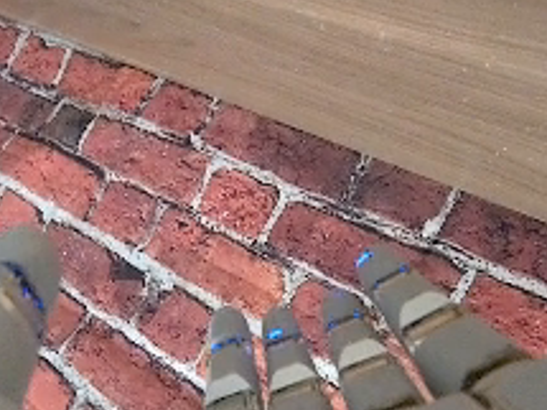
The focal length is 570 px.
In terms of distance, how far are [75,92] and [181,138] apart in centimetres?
20.3

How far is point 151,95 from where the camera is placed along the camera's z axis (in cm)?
72.8

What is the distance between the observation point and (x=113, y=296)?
24.62 inches

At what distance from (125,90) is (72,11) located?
10.3 cm

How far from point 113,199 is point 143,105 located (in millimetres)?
119

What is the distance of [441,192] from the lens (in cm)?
54.8

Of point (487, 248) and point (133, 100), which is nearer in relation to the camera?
point (487, 248)

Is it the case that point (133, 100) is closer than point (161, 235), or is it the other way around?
point (161, 235)

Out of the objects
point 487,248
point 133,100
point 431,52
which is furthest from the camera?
point 133,100

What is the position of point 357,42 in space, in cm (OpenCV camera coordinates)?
(5.8, -10.5, 44.4)

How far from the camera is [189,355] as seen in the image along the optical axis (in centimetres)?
55.8

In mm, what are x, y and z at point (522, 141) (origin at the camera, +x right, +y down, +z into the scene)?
(173, -37, 431)

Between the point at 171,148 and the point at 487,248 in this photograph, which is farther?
the point at 171,148

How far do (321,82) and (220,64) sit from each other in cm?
13.6

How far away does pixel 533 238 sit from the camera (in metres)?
0.502

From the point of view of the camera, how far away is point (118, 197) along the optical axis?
2.238ft

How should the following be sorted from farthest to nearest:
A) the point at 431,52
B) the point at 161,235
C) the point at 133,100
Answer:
the point at 133,100, the point at 161,235, the point at 431,52

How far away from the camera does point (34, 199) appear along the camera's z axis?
72.9 cm

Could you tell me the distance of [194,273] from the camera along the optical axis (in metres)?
0.601

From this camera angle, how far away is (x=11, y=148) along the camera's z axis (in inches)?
30.70

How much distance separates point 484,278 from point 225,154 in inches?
11.84

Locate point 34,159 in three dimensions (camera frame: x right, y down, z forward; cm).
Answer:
(-32.6, -5.5, 75.7)

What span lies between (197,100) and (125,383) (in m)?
0.318
